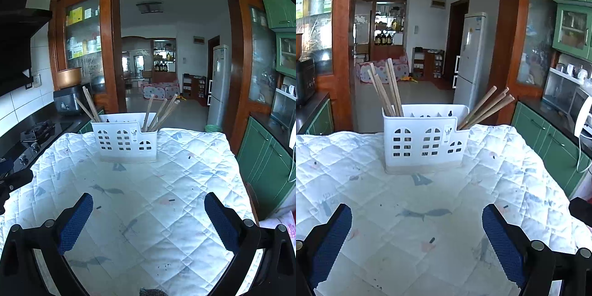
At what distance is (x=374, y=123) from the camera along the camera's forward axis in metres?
2.247

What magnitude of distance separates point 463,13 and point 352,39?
11.000ft

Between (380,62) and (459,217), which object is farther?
(380,62)

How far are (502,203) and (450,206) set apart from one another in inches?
4.80

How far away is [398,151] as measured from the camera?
0.393 m

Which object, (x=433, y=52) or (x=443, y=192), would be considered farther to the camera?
(x=433, y=52)

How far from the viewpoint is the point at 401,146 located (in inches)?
15.32

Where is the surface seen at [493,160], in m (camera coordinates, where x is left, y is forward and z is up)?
(-0.143, 0.530, -0.033)

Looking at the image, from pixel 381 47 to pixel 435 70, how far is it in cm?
153.0

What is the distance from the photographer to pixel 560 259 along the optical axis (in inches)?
2.67

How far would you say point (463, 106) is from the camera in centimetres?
44.9

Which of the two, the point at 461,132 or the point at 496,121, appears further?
the point at 496,121

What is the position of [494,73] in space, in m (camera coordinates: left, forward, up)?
(-0.435, 1.451, 0.612)

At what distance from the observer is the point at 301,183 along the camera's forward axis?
0.331 m

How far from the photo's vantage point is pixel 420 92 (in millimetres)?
3501

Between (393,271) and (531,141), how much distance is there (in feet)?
4.280

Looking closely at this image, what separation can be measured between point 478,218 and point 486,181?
0.120 m

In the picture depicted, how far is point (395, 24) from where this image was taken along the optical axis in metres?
3.970

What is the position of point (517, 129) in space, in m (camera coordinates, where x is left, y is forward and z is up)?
(-0.596, 1.440, 0.151)

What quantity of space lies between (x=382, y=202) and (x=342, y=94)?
36.54 inches

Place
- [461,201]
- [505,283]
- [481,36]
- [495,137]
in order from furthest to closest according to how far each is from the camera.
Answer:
[481,36] > [495,137] > [461,201] > [505,283]

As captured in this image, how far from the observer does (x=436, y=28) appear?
3854mm

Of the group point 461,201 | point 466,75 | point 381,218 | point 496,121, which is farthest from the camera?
point 466,75
